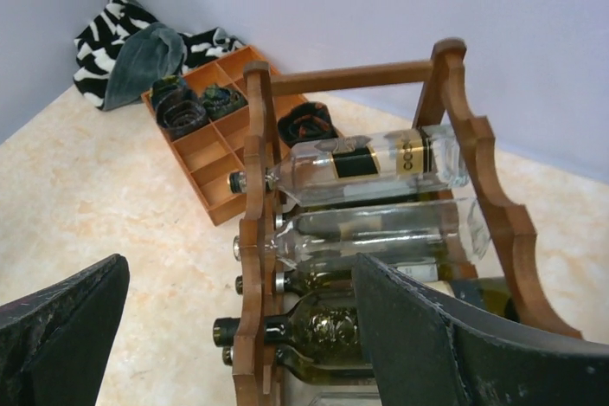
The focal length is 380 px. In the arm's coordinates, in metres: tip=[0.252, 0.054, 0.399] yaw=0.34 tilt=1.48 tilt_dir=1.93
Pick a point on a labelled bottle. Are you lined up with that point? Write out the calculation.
Labelled bottle: pixel (404, 162)
Where the gripper would land if lowered straight down: (287, 400)
Offset right in the picture ≈ 0.148 m
Offset up in the picture ≈ 0.209 m
Picture right, in the arm's axes = (cos(yaw), sin(yaw)) = (cos(0.34), sin(0.34)) = (0.943, 0.333)
Picture up, in the arm's axes = (-sin(yaw), cos(yaw)) = (-0.333, 0.943)
Move = offset right × picture right + offset up × picture up = 0.148 × (0.943, 0.333) + 0.209 × (-0.333, 0.943) = (0.070, 0.246) m
Target = tip + move = (0.252, 0.054) + (0.070, 0.246) = (0.322, 0.300) m
Distance to move = √(0.070² + 0.246²) = 0.256 m
Lined up (within 0.02 m)? 0.256 ≥ 0.02, so no
